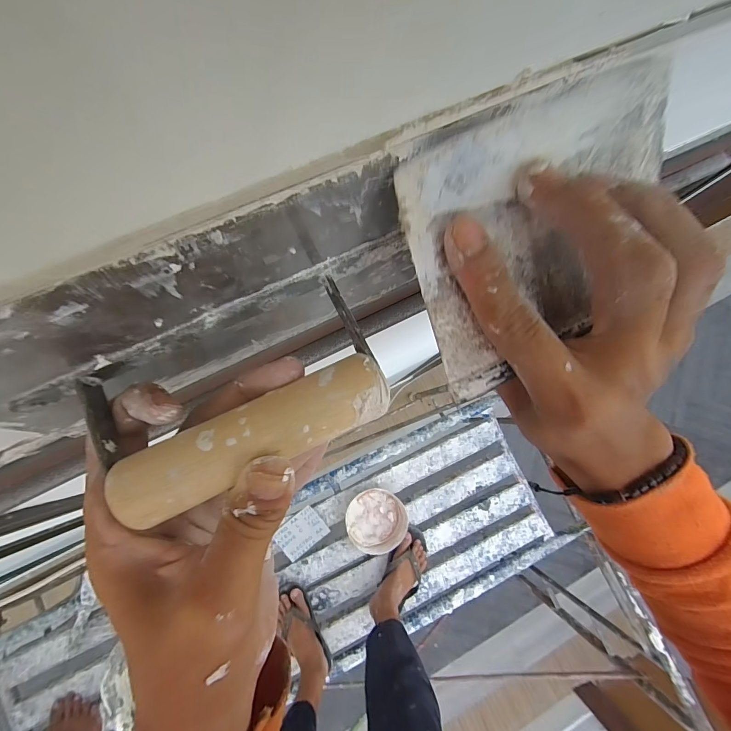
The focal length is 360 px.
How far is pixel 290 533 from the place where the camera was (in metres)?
1.024

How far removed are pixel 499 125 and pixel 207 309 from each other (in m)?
0.123

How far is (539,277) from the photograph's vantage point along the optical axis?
15.0cm

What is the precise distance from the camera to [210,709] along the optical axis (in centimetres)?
12.3

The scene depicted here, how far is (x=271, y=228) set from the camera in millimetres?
116

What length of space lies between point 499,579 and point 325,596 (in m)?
0.517

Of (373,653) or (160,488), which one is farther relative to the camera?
(373,653)

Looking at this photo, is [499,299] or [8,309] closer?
[8,309]

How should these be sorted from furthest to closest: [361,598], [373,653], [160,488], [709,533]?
[361,598]
[373,653]
[709,533]
[160,488]

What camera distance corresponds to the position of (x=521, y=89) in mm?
112

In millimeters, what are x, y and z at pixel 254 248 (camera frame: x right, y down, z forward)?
(-37, -39, 120)

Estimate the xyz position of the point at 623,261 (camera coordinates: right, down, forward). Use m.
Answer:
(0.079, -0.032, 0.110)

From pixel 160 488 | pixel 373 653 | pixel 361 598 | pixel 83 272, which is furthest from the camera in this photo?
pixel 361 598

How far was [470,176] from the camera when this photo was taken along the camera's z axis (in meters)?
0.124

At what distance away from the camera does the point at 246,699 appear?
0.449 ft

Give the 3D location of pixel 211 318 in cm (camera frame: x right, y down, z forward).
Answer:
(-6.2, -1.9, 14.5)

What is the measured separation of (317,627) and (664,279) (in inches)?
46.90

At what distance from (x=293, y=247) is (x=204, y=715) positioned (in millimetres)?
165

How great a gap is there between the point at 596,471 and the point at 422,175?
0.183 meters

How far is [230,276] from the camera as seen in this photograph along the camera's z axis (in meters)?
0.128

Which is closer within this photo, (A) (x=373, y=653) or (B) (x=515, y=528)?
(A) (x=373, y=653)

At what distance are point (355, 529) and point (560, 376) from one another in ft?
3.360

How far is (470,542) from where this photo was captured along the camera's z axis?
1085mm
